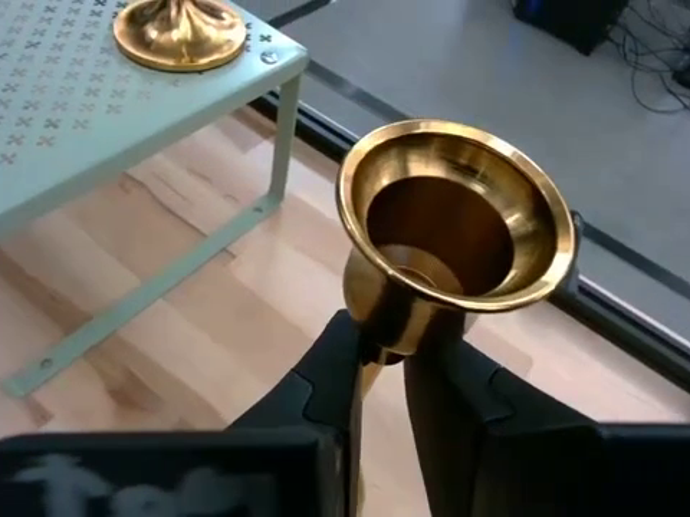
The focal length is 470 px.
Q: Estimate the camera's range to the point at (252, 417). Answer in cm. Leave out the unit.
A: 6.1
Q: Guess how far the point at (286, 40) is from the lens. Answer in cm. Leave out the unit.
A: 26.6
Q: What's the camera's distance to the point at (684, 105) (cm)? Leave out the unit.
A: 226.6
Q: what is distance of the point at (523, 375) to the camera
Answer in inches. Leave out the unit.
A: 12.7
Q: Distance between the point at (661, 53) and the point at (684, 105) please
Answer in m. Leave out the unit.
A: 0.398
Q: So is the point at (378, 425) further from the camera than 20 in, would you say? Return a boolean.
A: False
